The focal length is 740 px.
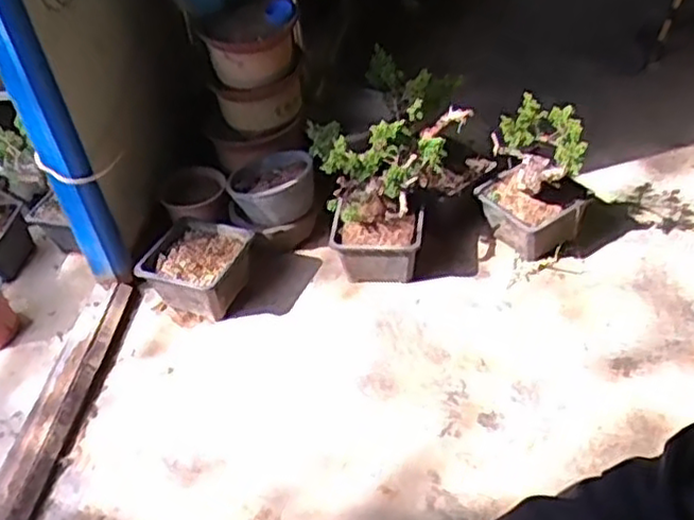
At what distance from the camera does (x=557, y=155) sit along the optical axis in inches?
50.78

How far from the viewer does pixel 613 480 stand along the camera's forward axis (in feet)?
1.123

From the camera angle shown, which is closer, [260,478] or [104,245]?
[260,478]

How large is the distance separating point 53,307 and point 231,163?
1.531 ft

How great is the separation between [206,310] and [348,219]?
0.308 meters

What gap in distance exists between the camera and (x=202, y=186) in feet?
5.196

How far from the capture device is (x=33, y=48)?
3.813 feet

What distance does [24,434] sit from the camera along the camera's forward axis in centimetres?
123.4

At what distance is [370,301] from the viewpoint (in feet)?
4.454

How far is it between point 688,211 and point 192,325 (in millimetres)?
1029

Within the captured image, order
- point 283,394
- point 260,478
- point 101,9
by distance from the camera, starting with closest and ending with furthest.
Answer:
point 260,478
point 283,394
point 101,9

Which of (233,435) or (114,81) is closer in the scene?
(233,435)

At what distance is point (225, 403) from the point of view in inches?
48.48

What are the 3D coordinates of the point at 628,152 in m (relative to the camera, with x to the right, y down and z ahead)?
(0.619, -0.237, 1.624)

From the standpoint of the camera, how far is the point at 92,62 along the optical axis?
53.63 inches

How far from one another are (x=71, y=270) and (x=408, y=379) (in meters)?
0.786

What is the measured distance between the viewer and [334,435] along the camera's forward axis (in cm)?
115.2

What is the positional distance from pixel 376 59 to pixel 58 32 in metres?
0.561

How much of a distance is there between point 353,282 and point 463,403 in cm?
34.3

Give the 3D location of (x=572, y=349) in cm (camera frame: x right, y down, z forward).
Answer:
(38.1, 15.2, 125.1)

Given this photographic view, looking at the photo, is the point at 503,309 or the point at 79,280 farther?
the point at 79,280

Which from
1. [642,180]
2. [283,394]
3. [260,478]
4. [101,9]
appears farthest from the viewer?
[642,180]

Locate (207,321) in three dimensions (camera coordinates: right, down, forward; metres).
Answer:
(-0.257, 0.113, 1.364)
